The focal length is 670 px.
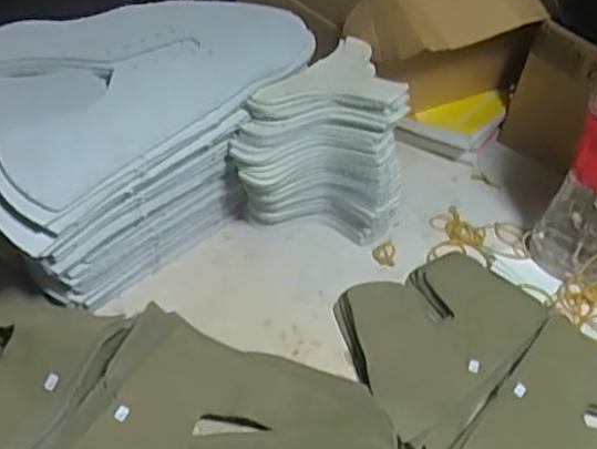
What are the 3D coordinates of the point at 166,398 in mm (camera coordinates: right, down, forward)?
(-71, 94, 363)

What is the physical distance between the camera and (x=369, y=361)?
40.1 centimetres

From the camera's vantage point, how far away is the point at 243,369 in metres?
0.386

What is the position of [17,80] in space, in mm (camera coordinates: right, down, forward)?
(-182, -93, 437)

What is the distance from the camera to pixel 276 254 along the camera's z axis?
49.7 cm

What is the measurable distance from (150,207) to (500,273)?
0.252 meters

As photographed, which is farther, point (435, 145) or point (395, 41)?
point (435, 145)

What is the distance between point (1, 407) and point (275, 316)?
17.1 centimetres

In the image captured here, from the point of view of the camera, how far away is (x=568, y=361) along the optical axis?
0.415 m

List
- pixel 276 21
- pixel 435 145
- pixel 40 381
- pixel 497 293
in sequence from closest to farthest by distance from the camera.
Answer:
pixel 40 381 < pixel 497 293 < pixel 276 21 < pixel 435 145

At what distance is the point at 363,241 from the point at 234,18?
0.200m

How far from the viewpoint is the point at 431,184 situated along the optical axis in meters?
0.574

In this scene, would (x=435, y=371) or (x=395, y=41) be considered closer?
(x=435, y=371)

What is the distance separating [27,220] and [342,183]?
0.220 m

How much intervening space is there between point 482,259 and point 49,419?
12.38 inches

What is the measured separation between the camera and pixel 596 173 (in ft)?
1.459

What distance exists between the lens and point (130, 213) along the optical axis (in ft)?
1.333

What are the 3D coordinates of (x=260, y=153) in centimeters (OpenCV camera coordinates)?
(-2.5, -4.7, 44.6)

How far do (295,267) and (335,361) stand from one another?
0.088 m

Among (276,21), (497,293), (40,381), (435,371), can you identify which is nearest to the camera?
(40,381)

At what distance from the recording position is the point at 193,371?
14.89 inches

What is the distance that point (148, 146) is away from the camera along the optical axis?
38.9 cm
